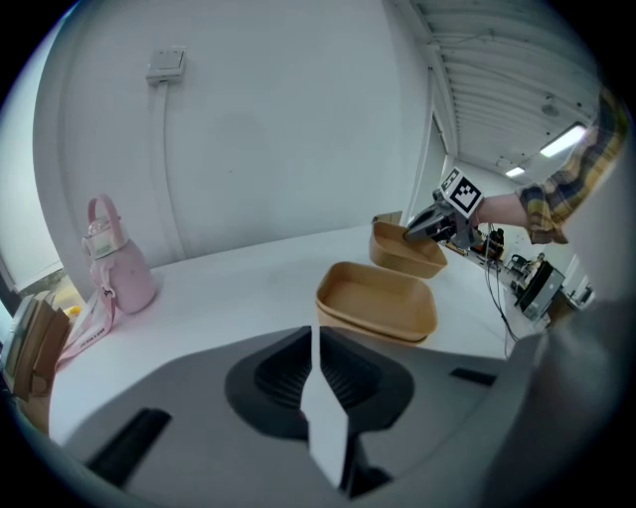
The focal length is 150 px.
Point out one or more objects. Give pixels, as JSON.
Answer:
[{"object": "strap", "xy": [108, 303]}]

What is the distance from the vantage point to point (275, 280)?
0.316 meters

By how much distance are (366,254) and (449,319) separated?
11.11 inches

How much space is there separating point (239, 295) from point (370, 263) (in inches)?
13.28

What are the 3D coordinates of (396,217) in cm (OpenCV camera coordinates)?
(76.7, -34.1, 133.9)

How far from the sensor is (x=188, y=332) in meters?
0.179

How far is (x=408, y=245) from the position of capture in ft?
1.077

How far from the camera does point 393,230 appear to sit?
1.093 feet

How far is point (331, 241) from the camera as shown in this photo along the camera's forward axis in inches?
19.60

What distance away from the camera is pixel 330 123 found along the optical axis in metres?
0.478

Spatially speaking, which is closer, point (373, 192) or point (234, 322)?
point (234, 322)

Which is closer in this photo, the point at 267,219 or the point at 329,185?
the point at 267,219

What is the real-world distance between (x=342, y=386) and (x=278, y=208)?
52.2 cm

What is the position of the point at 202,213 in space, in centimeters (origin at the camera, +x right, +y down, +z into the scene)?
(-32.3, -11.0, 35.3)

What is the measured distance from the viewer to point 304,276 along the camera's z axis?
0.336 meters

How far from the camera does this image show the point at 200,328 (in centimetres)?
19.1

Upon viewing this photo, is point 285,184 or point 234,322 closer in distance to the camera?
point 234,322

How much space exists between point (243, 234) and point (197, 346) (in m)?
0.365
